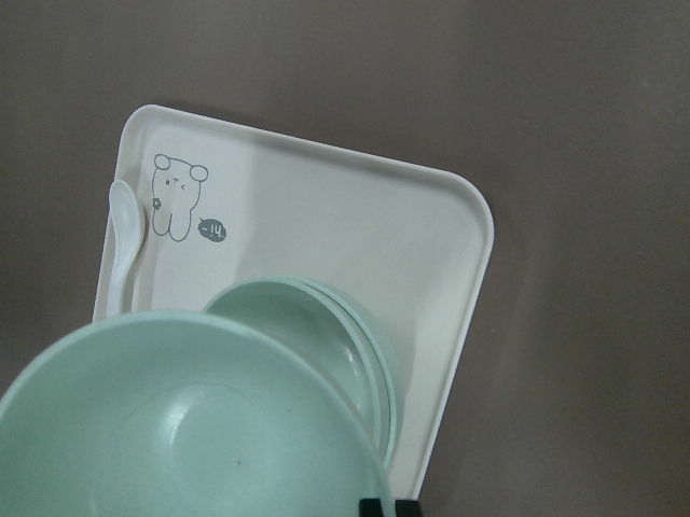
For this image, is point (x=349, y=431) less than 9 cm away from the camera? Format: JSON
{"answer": false}

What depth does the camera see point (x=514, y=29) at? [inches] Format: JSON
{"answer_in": 10.3}

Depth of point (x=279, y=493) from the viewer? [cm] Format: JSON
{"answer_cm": 19.6}

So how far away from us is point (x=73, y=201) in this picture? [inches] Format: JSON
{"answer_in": 17.9}

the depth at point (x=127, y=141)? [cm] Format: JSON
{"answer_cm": 40.1}

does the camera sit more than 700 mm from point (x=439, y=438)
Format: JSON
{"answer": false}

